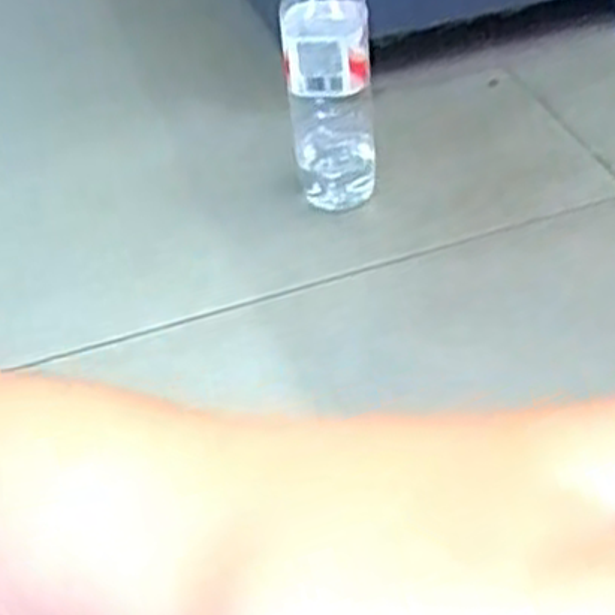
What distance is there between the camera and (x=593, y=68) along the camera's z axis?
3.362 ft

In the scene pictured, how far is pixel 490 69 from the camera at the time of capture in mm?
1042

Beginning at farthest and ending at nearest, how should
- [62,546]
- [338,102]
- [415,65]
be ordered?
[415,65] → [338,102] → [62,546]

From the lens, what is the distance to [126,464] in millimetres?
153

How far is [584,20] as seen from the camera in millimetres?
1078

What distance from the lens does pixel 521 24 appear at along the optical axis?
106.6 cm

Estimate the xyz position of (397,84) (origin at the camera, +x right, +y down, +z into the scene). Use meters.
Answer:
(0.086, -0.212, 1.044)

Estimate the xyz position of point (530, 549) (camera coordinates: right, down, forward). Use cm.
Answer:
(2.3, 2.5, 10.6)

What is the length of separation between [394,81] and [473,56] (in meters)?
0.087

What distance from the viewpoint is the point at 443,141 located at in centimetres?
101.4

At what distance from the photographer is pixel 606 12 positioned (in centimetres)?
107.8

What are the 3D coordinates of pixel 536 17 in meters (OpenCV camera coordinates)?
(0.223, -0.281, 1.068)

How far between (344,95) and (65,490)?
2.321 ft

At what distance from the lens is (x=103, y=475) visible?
0.507ft

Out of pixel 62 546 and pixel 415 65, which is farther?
pixel 415 65

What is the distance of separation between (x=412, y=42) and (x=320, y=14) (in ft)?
0.701

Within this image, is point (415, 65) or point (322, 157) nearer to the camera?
point (322, 157)

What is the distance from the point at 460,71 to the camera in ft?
3.458

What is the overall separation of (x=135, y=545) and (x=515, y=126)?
91.3 centimetres

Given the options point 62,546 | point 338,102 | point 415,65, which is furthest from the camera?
point 415,65

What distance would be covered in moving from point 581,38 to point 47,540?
101.1cm

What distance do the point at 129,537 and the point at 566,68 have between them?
96.4 cm

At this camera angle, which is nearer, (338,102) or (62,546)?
(62,546)
